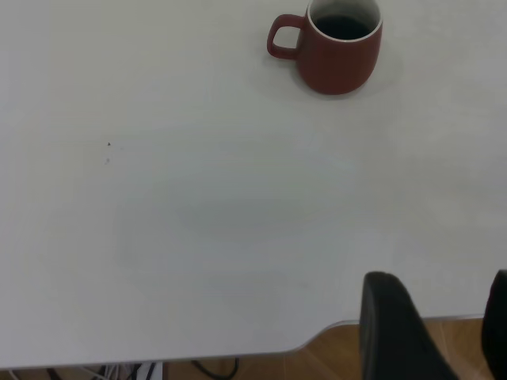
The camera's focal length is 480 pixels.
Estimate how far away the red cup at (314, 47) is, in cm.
56.6
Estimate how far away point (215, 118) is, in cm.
56.2
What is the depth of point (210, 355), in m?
0.451
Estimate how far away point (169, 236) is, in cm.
50.1
